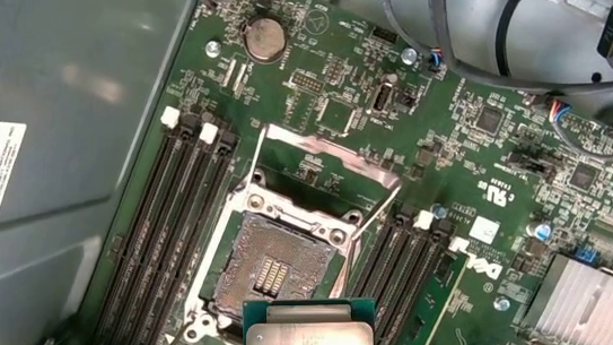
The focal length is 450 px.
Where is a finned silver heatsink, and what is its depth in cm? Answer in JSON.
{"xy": [584, 305], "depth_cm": 22.8}
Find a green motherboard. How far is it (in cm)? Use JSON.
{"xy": [466, 197], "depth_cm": 23.5}
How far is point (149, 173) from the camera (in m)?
0.237
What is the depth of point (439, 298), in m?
0.214
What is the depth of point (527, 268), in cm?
23.7
